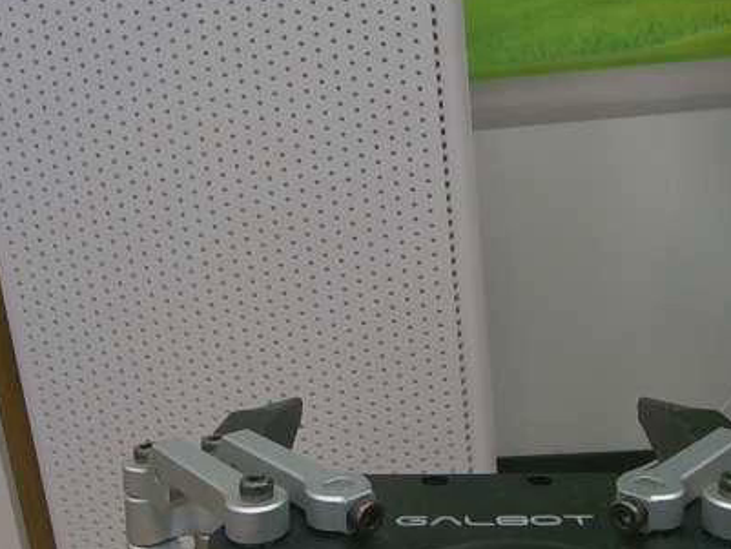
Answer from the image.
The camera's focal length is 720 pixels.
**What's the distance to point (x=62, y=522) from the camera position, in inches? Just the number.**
37.0

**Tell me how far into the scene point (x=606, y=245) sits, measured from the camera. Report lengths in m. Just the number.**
1.262

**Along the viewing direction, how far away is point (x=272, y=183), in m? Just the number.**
0.787

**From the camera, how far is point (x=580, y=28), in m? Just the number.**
1.179

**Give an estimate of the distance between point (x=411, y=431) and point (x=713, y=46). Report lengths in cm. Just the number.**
84.1

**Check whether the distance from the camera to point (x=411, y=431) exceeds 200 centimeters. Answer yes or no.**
No.

